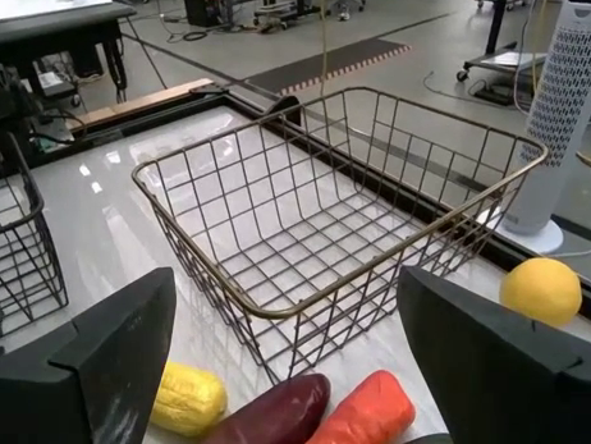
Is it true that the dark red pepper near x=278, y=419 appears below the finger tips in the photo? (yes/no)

yes

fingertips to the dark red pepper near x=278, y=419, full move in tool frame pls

0.9 centimetres to the right, 16.9 centimetres down and 11.6 centimetres forward

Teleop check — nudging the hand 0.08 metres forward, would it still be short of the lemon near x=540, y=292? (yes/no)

yes

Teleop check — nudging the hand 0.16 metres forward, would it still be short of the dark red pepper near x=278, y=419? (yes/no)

no

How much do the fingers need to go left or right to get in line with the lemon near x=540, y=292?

21.6 centimetres to the right

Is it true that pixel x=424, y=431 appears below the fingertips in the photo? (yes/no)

yes

